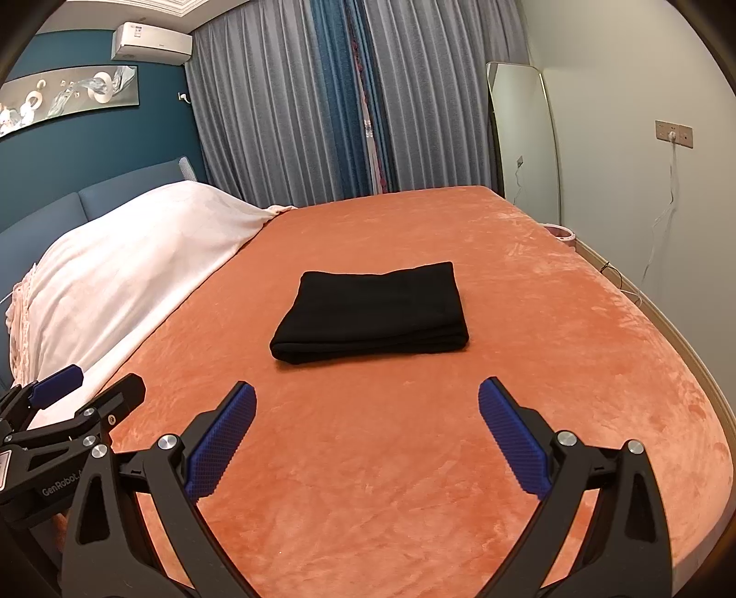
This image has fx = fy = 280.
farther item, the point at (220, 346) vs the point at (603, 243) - the point at (603, 243)
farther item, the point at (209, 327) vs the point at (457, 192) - the point at (457, 192)
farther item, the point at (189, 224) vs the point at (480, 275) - the point at (189, 224)
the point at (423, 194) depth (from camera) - 55.5 inches
